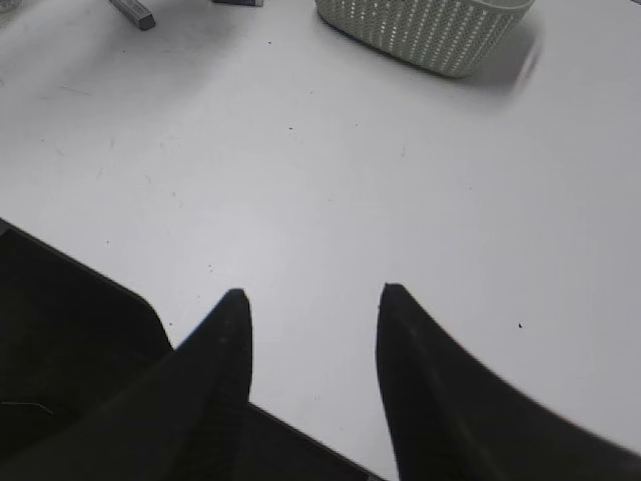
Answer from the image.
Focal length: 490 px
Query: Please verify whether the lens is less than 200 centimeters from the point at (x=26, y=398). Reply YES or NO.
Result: YES
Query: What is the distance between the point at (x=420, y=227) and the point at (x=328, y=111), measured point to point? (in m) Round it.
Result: 0.13 meters
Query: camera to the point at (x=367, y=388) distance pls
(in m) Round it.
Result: 0.32 meters
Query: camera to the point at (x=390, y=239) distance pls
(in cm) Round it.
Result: 37 centimeters
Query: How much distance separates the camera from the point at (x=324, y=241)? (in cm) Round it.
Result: 37 centimeters
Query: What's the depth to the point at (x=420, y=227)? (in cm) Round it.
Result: 38 centimeters
